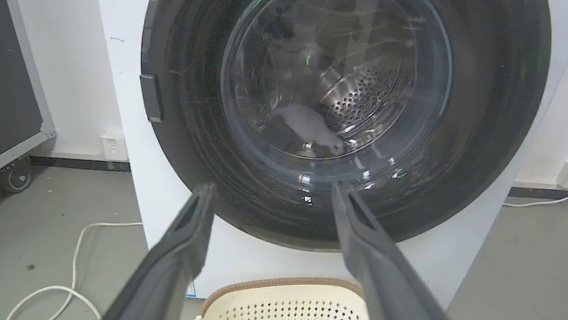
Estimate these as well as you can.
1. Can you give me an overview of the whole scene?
A white washing machine with a large round dark door fills most of the view, and a pale item lies in its metal drum. Two grey gripper fingers reach in from the bottom, with a cream basket between them. The floor is grey, with a white cable on the left and a pale wall behind.
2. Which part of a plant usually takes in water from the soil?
The roots usually take in water from the soil.
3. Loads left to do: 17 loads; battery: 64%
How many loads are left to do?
17 loads
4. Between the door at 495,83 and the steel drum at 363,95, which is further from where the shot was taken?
The steel drum
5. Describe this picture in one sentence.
A gripper is in front of a white front-loading washing machine with a pale item inside and a cream basket below it.
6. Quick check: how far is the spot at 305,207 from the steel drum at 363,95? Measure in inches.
7.5 inches
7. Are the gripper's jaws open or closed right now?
The gripper is open.
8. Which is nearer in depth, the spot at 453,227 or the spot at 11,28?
The spot at 453,227
